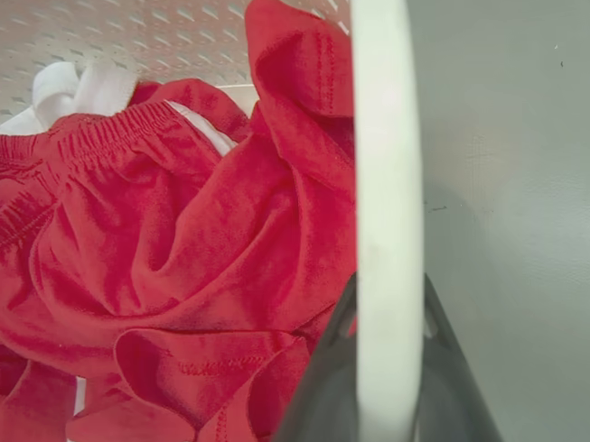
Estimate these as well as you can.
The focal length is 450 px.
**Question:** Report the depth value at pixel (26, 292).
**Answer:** Roughly 22.4 cm

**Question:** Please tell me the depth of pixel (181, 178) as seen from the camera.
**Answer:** Roughly 20.0 cm

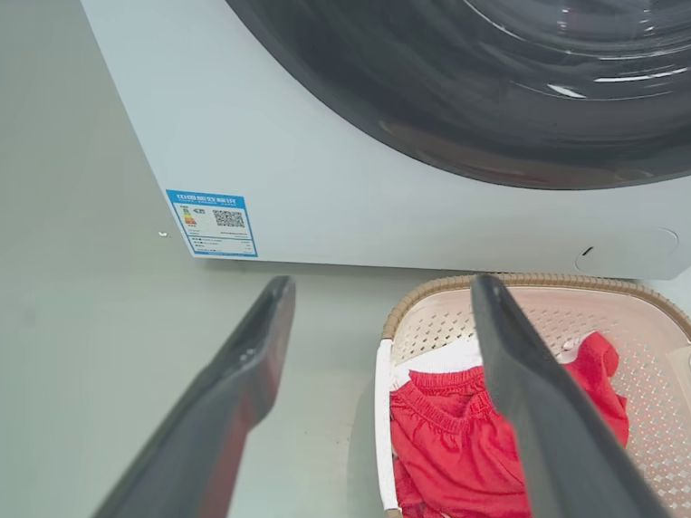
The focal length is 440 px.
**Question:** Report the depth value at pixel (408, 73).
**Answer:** Roughly 28.0 cm

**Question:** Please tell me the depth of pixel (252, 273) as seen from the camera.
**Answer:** Roughly 54.3 cm

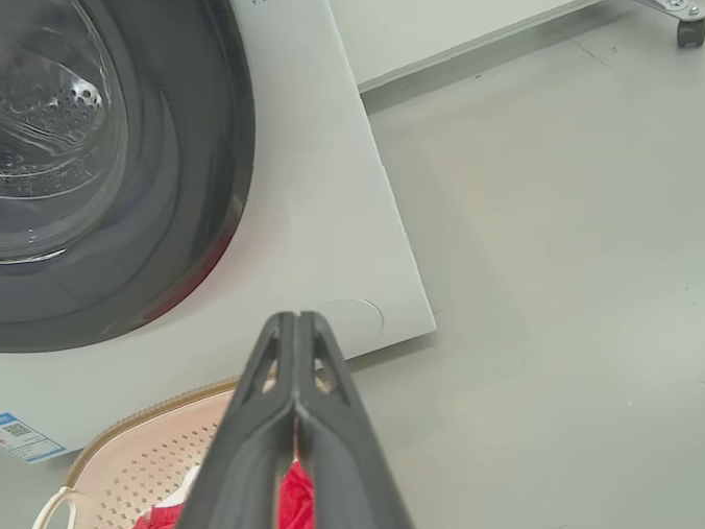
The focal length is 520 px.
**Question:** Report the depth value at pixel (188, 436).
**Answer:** Roughly 52.8 cm

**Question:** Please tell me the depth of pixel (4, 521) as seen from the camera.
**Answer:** Roughly 66.5 cm

